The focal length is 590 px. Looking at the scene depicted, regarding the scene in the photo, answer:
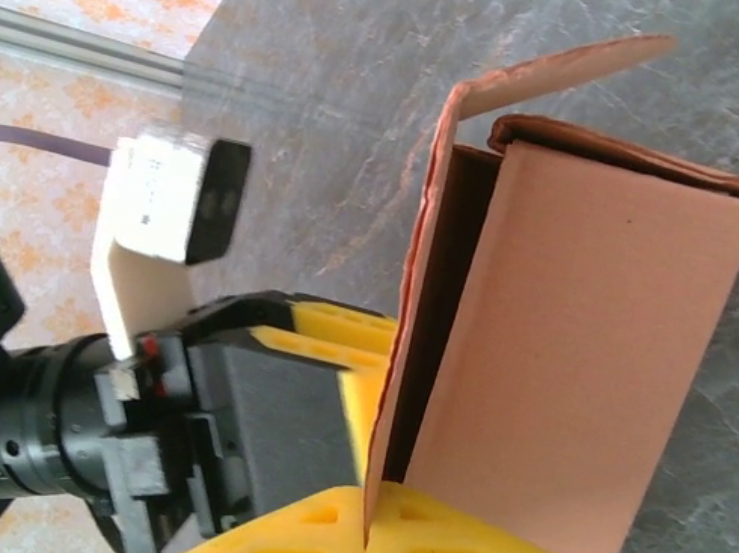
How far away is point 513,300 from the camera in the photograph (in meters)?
0.10

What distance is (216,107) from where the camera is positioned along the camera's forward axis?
0.58 meters

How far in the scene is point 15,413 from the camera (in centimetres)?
19.9

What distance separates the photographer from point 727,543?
154mm

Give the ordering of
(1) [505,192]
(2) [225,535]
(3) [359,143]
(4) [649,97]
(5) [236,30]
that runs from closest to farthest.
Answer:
(2) [225,535]
(1) [505,192]
(4) [649,97]
(3) [359,143]
(5) [236,30]

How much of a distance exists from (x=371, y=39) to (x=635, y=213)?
11.03 inches

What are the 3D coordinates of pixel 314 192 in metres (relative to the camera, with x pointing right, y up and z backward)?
(-0.036, 0.054, -0.383)

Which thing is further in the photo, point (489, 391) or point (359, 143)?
point (359, 143)

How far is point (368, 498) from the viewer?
0.08m

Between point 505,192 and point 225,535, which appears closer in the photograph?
point 225,535

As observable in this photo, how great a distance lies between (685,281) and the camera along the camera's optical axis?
3.59 inches

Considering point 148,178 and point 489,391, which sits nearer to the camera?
point 489,391

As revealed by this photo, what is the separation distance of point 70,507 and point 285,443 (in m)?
0.61

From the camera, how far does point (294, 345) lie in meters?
0.18

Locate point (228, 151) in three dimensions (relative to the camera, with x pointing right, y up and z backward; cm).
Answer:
(-4.6, 4.1, -19.4)

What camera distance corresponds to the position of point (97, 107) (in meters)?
0.74

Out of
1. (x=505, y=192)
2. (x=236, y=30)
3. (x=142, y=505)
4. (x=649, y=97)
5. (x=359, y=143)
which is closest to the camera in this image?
(x=505, y=192)

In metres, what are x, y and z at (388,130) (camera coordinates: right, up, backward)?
(0.010, 0.078, -0.316)

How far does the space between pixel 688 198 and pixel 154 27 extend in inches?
28.94

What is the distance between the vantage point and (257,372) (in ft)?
0.55

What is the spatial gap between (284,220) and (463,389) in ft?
1.09

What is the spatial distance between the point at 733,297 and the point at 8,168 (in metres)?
0.74
